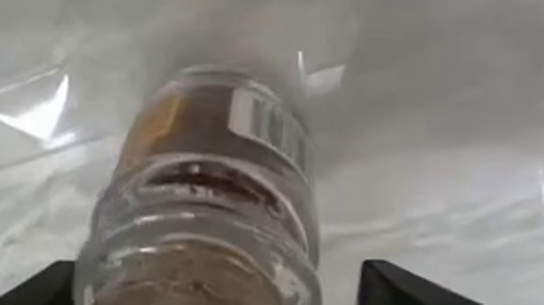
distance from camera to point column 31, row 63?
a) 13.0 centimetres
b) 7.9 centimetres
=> a)
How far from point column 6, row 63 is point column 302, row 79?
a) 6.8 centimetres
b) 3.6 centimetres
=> a)
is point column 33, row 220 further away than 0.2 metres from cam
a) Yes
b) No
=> b)
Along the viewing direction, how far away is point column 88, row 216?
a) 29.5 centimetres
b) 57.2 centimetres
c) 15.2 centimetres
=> c)
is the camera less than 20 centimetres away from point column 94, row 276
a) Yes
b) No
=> a)
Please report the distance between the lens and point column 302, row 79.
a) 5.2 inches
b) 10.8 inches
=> a)
